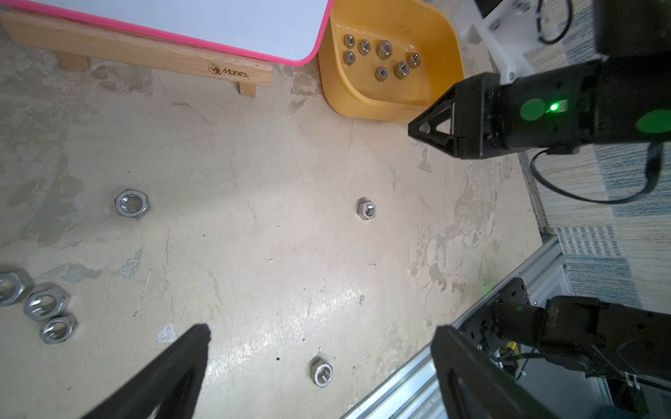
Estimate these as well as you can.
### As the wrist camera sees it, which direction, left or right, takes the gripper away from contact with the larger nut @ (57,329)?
right

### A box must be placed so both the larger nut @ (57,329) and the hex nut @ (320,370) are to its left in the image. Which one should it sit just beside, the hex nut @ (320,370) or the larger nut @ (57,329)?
the hex nut

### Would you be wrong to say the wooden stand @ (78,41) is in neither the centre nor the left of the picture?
yes

